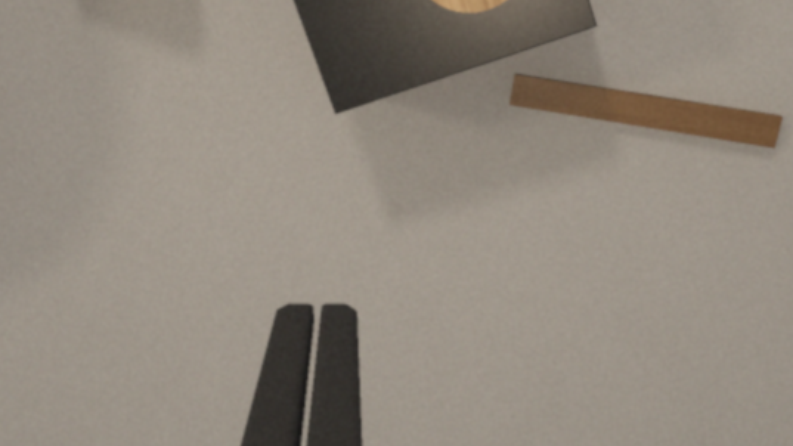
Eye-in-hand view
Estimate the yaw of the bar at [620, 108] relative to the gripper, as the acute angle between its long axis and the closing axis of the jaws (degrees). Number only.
8
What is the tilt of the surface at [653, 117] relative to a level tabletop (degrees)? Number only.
0
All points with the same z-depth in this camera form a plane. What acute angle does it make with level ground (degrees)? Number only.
19
